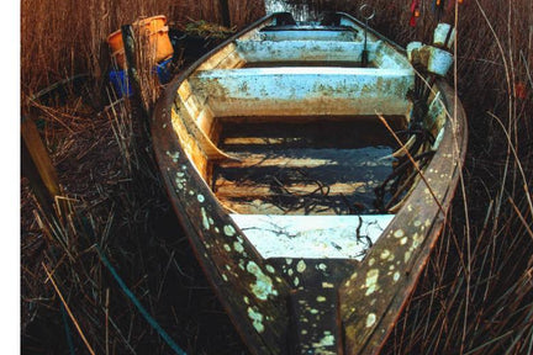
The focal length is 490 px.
Between the wooden rowing boat at x=312, y=196 and the wooden stake at x=41, y=173, the one that lies farther from the camera is the wooden rowing boat.
Depth-wise, point x=41, y=300 exceeds point x=420, y=245 by 0.50 m.
The distance of the wooden stake at x=41, y=173 from the wooden rowing boat at x=312, y=196 is about 1.19 m.
Of point x=210, y=81 and point x=347, y=290, the camera is farther from point x=210, y=81.
